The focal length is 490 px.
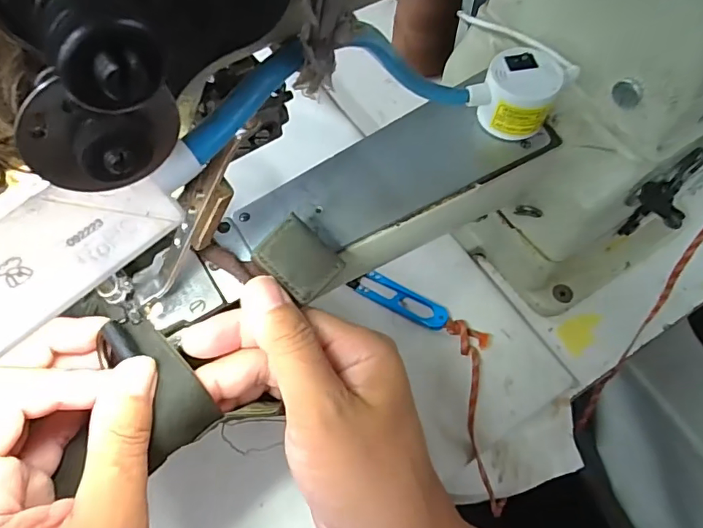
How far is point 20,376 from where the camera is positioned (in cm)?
18.1

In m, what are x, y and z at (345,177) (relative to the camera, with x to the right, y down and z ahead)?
(-0.003, -0.044, 0.252)

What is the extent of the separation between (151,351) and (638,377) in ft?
1.852

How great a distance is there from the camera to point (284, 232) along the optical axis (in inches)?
8.61

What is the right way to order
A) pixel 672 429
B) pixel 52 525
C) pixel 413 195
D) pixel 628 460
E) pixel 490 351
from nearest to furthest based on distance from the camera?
pixel 52 525 → pixel 413 195 → pixel 490 351 → pixel 672 429 → pixel 628 460

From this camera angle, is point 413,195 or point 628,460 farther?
point 628,460

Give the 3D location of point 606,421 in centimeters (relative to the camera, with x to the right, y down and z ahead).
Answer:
(33.2, 20.6, 64.1)

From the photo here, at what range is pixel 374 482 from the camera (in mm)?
186

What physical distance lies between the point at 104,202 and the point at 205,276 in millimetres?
118

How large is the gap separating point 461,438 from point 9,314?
0.279 metres

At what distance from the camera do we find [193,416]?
0.211 m

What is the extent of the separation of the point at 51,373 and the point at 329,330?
110 mm

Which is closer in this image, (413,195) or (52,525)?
(52,525)

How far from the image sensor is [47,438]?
0.708 feet

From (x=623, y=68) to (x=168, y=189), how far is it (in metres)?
0.230

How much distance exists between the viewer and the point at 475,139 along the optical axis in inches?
10.45

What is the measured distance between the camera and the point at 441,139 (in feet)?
0.875

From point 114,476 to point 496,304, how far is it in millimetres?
273

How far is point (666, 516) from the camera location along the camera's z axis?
0.640 meters

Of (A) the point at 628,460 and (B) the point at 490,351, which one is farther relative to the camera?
(A) the point at 628,460

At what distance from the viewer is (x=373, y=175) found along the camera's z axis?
255 millimetres

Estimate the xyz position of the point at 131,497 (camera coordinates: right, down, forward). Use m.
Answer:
(-0.080, 0.085, 0.179)

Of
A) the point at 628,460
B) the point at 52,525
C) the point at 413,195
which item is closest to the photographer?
the point at 52,525
